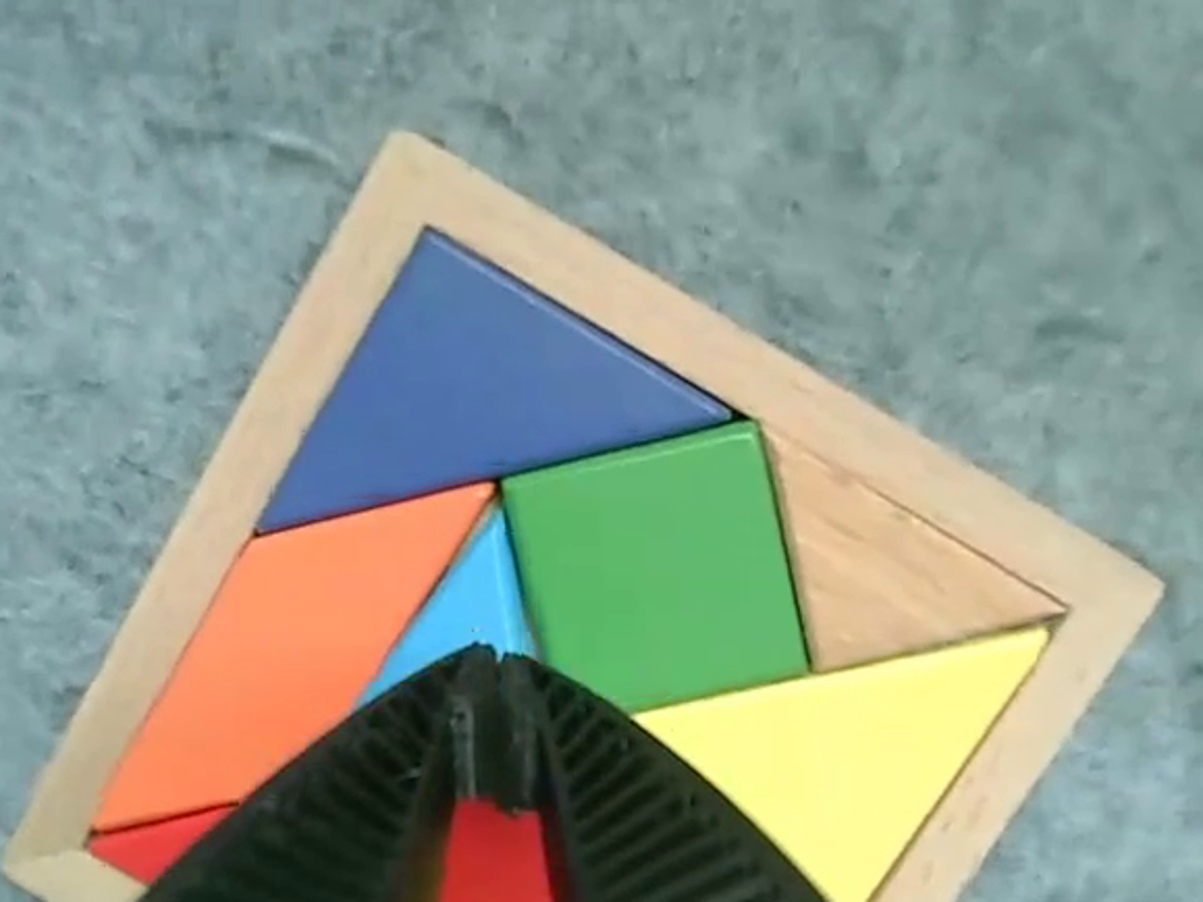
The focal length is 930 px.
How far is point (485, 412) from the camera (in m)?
0.130
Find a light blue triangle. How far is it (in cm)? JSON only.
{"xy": [476, 607], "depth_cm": 13.2}
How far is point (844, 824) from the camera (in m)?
0.132
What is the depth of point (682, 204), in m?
0.134
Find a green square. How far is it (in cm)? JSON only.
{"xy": [651, 551], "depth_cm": 12.9}
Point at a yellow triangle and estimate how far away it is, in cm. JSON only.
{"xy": [836, 759], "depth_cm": 13.1}
